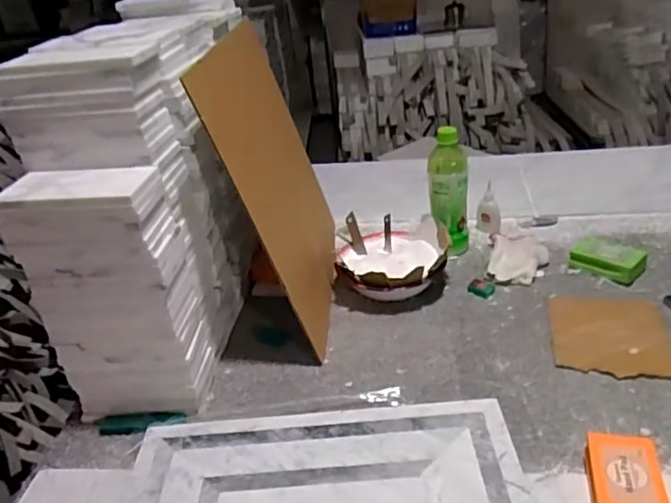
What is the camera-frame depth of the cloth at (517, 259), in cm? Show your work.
Edge pixels: (489, 260), (549, 260)
Actual size parallel to the image plane: about 9.5 cm
Apparent size = 549 - 489 = 60 px
Focal length: about 590 px
Distance = focal length * actual size / apparent size = 590 * 9.5 / 60 = 93.4 cm
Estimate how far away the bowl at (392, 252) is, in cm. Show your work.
Edge pixels: (336, 257), (447, 257)
Actual size parallel to the image plane: about 17.0 cm
Apparent size = 447 - 336 = 111 px
Distance = focal length * actual size / apparent size = 590 * 17.0 / 111 = 90.4 cm
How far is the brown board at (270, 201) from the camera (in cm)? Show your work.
Edge pixels: (185, 71), (325, 358)
Actual size parallel to the image plane: about 46.1 cm
Apparent size = sqrt((325 - 185)^2 + (358 - 71)^2) = 319 px
Distance = focal length * actual size / apparent size = 590 * 46.1 / 319 = 85.3 cm
